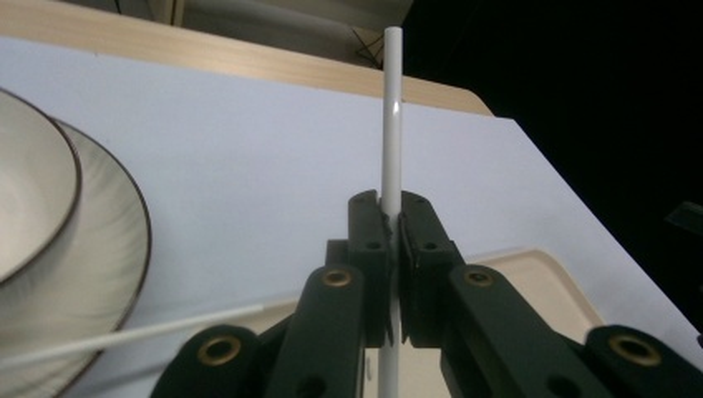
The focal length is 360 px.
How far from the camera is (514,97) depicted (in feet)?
4.012

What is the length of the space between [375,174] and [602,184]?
932 mm

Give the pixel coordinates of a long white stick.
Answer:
(393, 116)

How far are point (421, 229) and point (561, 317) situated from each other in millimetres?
337

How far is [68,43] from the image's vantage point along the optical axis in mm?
308

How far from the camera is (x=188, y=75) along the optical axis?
320mm

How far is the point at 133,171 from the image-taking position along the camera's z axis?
23.9cm

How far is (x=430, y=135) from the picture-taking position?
45.7 cm

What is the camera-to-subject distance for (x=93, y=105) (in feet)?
0.840

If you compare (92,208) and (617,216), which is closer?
(92,208)

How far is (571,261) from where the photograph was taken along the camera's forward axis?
1.401 feet

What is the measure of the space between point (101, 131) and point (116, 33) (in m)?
0.157

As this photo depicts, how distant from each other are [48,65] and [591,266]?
1.886ft

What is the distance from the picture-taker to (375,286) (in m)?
0.078

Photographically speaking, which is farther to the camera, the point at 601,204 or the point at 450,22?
the point at 450,22

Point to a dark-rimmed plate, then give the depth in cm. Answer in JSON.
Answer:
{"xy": [92, 249], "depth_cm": 18.7}

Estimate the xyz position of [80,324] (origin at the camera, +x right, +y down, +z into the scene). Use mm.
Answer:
(-124, 57, 163)

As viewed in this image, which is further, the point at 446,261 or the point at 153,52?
the point at 153,52

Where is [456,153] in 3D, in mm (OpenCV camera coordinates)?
(134, -58, 460)
